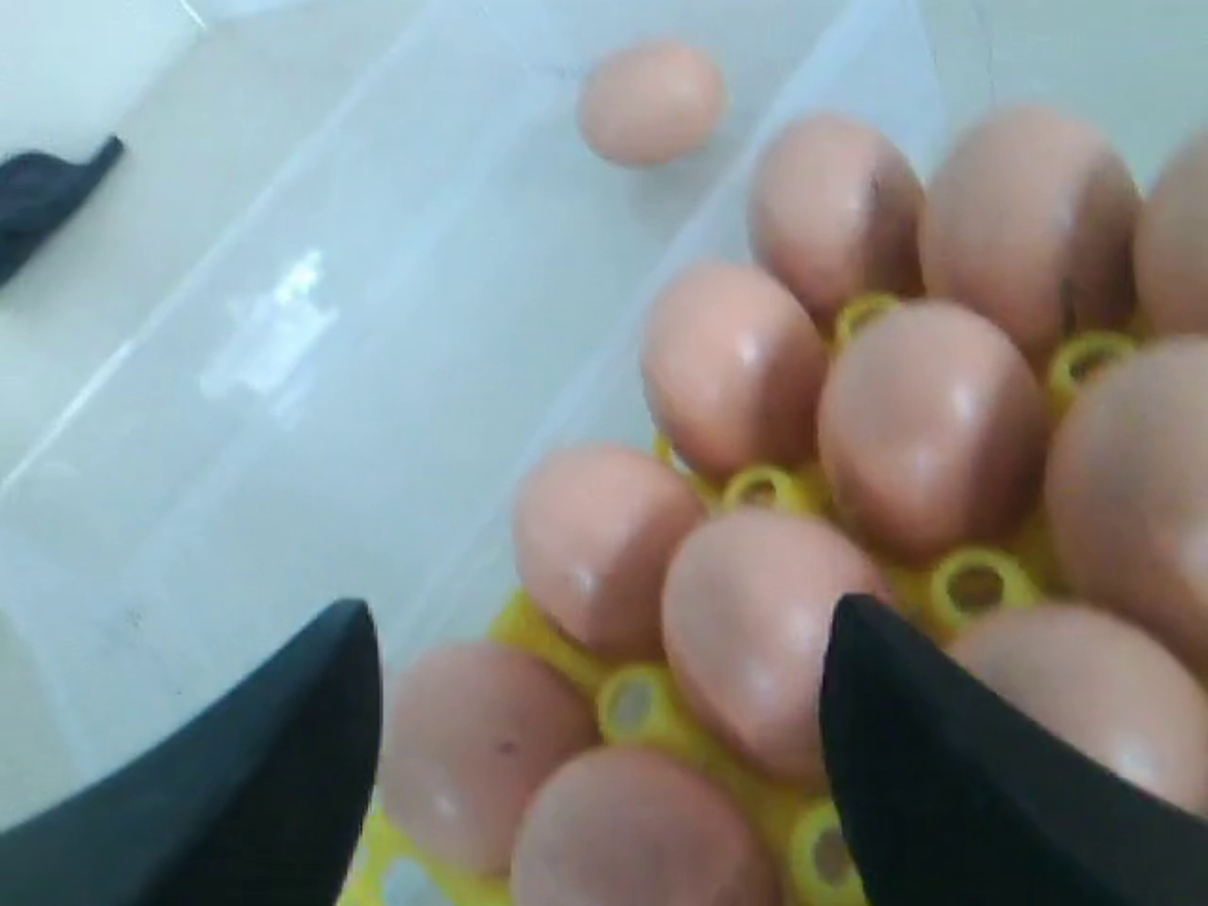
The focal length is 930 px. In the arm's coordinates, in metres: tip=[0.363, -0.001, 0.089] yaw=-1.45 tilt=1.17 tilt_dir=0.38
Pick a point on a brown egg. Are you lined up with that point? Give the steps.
Brown egg: pixel (484, 718)
Where the gripper would land if it went straight down: (769, 836)
Error right in the picture ≈ -0.050 m
Error up in the picture ≈ 0.027 m
Picture right, in the arm's axes = (cos(yaw), sin(yaw)) = (cos(-1.45), sin(-1.45)) = (0.121, -0.993)
Picture up, in the arm's axes = (-sin(yaw), cos(yaw)) = (0.993, 0.121)
Move = error right × picture right + error up × picture up = -0.050 × (0.121, -0.993) + 0.027 × (0.993, 0.121) = (0.021, 0.053) m
New position = tip + move = (0.363, -0.001) + (0.021, 0.053) = (0.384, 0.052) m
Length of the move = √(0.021² + 0.053²) = 0.057 m
Lined up (within 0.02 m)? 0.057 ≥ 0.02, so no
